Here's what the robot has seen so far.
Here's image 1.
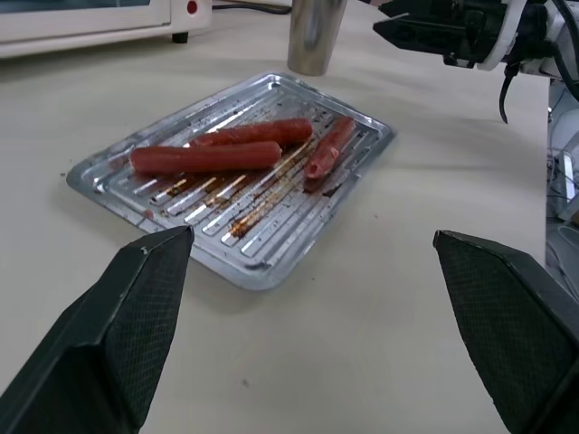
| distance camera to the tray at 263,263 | 188 millimetres. |
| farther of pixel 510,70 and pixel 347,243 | Pixel 510,70. |
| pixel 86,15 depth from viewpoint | 287 millimetres. |
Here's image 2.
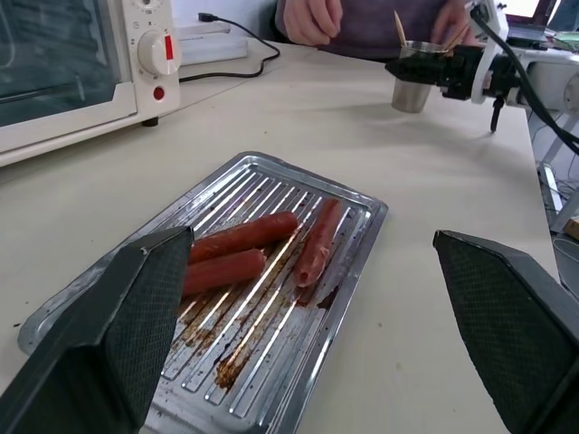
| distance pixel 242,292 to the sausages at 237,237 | 36 millimetres. |
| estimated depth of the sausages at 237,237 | 226 millimetres. |
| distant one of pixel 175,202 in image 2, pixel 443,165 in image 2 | Pixel 443,165 in image 2. |
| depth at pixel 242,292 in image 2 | 210 millimetres. |
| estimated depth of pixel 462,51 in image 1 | 311 millimetres. |
